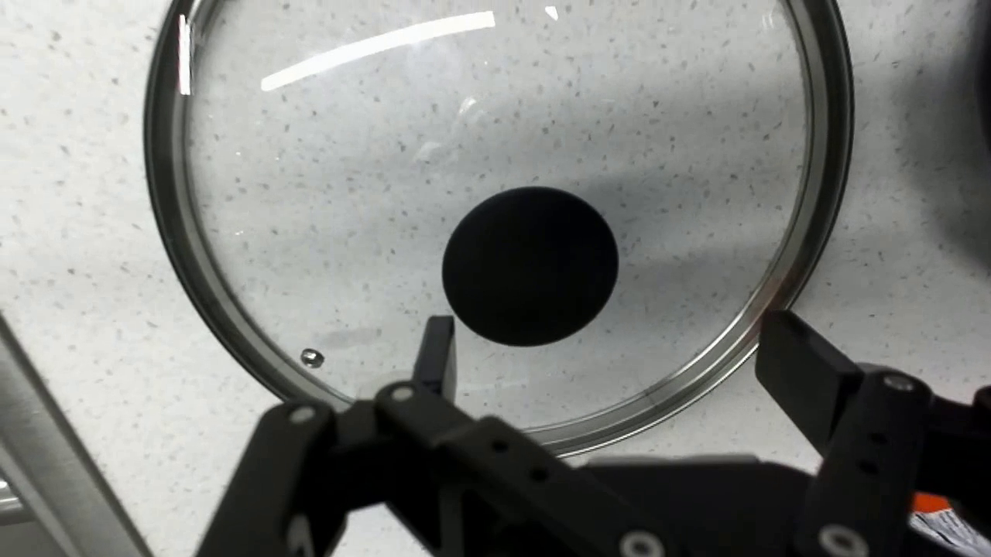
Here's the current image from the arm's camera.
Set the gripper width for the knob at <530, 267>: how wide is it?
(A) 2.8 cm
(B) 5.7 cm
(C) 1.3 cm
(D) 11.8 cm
B
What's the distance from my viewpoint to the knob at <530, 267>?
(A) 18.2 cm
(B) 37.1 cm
A
